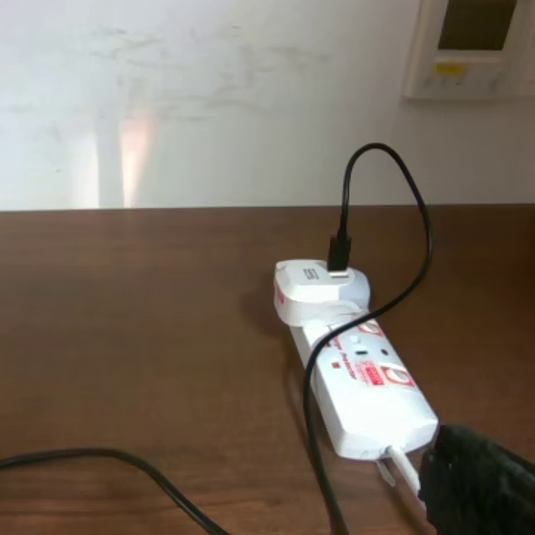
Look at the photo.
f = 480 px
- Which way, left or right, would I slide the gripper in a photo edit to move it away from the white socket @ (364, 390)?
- left
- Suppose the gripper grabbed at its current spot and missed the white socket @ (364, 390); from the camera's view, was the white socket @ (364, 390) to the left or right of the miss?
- right
